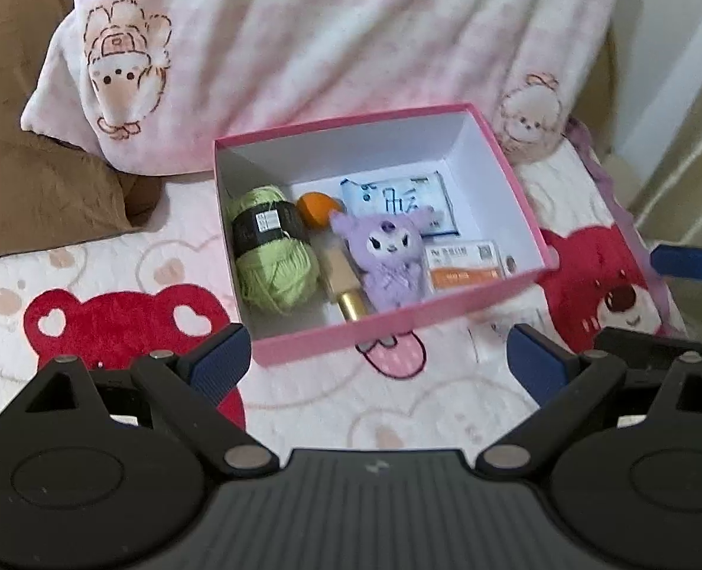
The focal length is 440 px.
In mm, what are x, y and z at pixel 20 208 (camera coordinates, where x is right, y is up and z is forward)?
(-368, 70, 387)

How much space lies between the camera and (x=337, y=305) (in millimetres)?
462

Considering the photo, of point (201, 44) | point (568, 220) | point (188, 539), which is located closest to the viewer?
point (188, 539)

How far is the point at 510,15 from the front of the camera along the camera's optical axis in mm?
388

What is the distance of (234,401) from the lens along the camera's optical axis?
414 mm

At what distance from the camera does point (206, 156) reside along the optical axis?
44.4cm

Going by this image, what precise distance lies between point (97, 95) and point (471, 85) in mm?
400

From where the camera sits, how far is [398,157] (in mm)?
512

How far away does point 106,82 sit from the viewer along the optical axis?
1.117 ft

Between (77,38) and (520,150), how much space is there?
1.754ft

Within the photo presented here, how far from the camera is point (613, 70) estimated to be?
0.653 metres

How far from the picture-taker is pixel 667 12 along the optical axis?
593mm

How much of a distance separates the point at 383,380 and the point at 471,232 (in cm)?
20.6

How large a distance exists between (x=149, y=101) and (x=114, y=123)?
42 mm

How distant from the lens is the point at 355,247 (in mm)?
447

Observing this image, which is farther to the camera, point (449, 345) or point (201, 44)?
point (449, 345)

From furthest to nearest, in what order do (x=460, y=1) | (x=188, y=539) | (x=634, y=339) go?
(x=460, y=1) > (x=634, y=339) > (x=188, y=539)

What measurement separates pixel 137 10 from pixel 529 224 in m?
0.422

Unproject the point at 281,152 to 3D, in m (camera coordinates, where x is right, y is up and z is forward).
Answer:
(-0.073, 0.136, 0.443)

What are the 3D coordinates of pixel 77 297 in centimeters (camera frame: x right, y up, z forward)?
(-30.2, -2.2, 42.4)

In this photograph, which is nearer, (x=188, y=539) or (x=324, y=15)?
(x=188, y=539)

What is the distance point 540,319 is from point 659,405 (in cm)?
43.0

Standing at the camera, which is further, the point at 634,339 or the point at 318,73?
the point at 318,73
